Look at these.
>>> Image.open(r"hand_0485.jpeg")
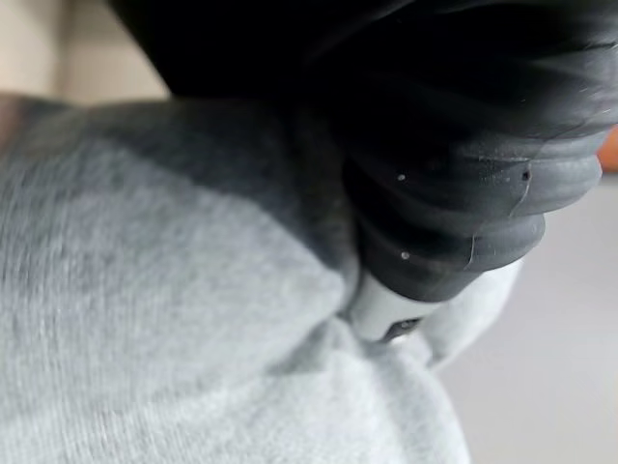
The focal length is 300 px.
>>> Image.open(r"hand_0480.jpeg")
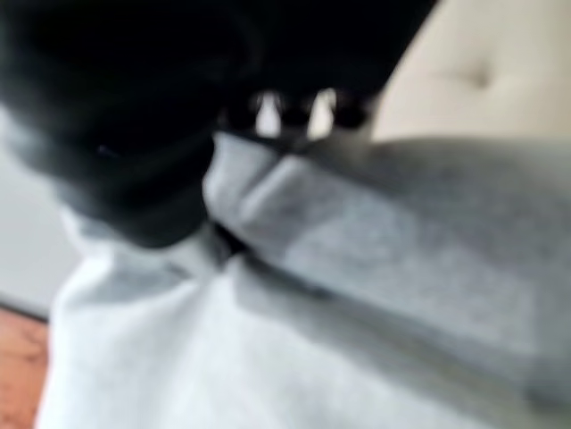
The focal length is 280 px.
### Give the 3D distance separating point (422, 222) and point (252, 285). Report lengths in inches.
2.3

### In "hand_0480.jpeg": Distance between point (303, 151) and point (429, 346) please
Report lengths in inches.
2.9

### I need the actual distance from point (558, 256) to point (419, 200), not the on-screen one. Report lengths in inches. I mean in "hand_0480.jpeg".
1.5

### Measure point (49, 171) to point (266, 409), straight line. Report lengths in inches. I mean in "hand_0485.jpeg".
3.0

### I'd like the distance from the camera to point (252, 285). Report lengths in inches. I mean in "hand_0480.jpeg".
4.0

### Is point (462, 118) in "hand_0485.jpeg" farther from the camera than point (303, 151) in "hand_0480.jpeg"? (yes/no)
No.

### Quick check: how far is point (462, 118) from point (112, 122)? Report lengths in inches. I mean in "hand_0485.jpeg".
3.2

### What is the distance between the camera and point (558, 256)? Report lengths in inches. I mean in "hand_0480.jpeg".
3.0

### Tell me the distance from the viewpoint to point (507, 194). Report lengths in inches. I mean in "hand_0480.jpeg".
3.3

